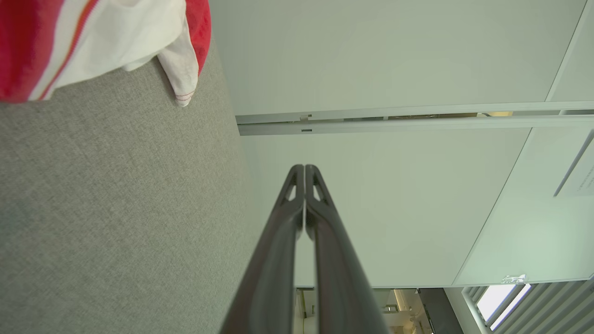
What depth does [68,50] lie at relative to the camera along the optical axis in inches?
3.63

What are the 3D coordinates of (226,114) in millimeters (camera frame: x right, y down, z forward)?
(-112, -72, 362)

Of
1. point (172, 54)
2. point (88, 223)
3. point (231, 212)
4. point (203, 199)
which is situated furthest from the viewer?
point (231, 212)

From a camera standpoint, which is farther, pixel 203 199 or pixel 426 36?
pixel 426 36

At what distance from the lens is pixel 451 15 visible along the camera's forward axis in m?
0.558

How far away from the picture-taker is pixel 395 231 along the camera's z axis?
3.172 ft

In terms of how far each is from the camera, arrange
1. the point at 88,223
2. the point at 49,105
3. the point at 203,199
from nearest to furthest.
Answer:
the point at 49,105 → the point at 88,223 → the point at 203,199

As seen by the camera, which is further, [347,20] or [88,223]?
[347,20]

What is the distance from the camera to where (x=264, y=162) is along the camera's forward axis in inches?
32.53

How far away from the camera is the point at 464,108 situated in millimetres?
674

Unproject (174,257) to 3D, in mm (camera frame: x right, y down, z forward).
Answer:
(-121, 97, 221)

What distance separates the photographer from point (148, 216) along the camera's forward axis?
0.190 metres

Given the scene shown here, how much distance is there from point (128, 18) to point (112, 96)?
6.9cm

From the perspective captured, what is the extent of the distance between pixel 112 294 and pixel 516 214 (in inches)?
48.67

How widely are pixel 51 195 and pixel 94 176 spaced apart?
2.6cm

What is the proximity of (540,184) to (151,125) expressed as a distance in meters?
1.186

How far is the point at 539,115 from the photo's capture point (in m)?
0.660

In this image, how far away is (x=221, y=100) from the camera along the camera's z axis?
34.6 cm

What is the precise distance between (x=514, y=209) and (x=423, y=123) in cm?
56.8

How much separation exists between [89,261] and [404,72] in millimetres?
735

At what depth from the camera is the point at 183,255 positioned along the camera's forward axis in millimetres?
235

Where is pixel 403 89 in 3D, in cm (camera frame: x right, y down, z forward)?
(31.6, -20.6, 66.4)
